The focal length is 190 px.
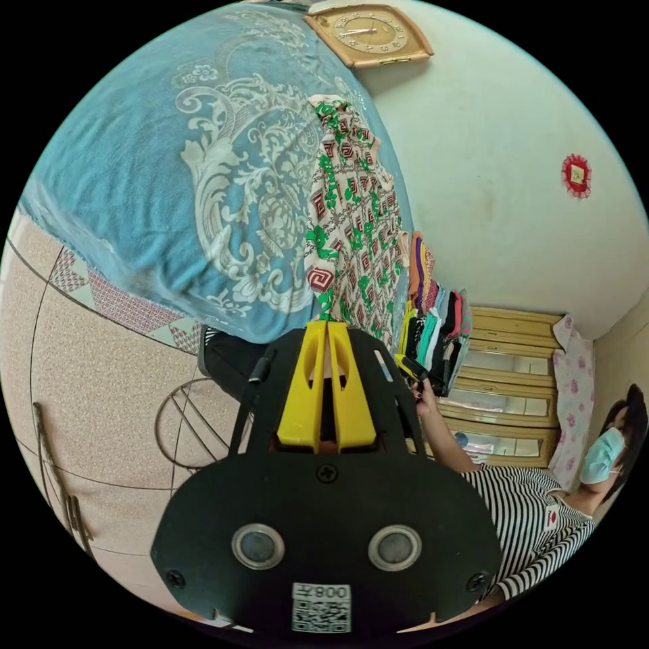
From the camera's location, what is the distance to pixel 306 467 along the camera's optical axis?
4.9cm

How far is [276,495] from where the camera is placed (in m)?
0.04

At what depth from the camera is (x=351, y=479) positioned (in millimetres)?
45

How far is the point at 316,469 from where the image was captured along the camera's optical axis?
0.158 feet

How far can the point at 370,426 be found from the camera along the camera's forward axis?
65mm

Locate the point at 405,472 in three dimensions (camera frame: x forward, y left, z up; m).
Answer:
(0.046, -0.025, -0.044)

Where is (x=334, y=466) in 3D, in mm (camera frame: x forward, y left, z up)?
(49, -3, -41)

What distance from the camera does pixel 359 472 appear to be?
0.154 ft

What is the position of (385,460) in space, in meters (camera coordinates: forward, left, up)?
(0.050, -0.019, -0.041)

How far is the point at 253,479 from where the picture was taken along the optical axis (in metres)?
0.04

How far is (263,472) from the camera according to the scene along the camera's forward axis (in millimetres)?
46

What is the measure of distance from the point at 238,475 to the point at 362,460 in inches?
1.53

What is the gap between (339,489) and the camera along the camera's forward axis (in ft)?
0.14
